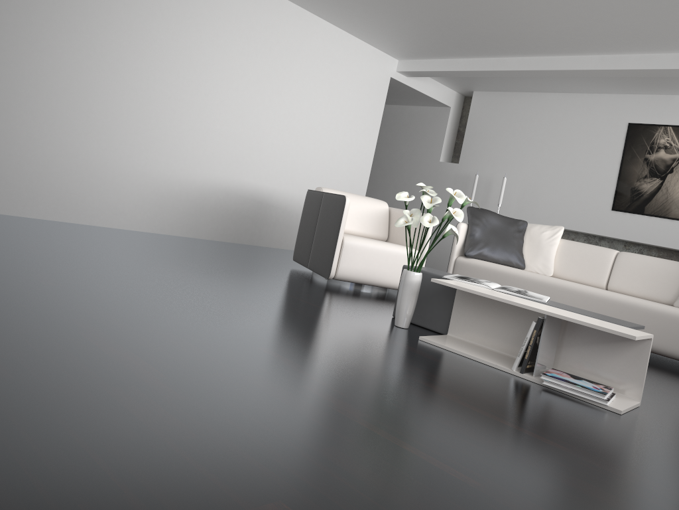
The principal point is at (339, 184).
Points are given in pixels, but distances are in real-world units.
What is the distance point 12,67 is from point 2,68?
7 centimetres

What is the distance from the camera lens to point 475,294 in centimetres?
310

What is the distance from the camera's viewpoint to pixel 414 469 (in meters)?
1.39

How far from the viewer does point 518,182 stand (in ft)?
24.1

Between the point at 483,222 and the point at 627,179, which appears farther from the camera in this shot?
the point at 627,179

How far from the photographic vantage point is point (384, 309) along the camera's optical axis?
3663mm

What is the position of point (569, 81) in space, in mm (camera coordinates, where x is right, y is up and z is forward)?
(2605, 1168, 6600)

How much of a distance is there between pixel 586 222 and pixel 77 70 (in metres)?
5.48

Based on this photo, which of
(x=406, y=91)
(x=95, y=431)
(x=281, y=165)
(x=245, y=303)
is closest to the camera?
(x=95, y=431)

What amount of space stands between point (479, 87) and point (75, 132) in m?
5.13

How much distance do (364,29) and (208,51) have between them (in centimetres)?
183

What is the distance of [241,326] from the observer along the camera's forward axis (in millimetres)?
2431

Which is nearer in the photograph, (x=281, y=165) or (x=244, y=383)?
(x=244, y=383)

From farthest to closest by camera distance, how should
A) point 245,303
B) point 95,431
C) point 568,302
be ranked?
point 568,302, point 245,303, point 95,431

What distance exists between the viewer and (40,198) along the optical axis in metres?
4.45

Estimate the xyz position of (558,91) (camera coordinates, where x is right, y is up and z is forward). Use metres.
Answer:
(2.67, 1.14, 7.10)

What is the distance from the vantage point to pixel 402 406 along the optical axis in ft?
6.05

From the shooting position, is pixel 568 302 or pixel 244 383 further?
pixel 568 302

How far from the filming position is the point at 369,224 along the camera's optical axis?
4854 millimetres

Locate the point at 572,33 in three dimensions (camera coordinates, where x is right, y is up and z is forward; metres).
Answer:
(2.06, 1.34, 5.17)

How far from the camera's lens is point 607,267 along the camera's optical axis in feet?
15.5

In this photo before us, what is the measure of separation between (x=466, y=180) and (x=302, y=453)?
6.77 m

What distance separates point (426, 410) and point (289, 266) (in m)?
3.07
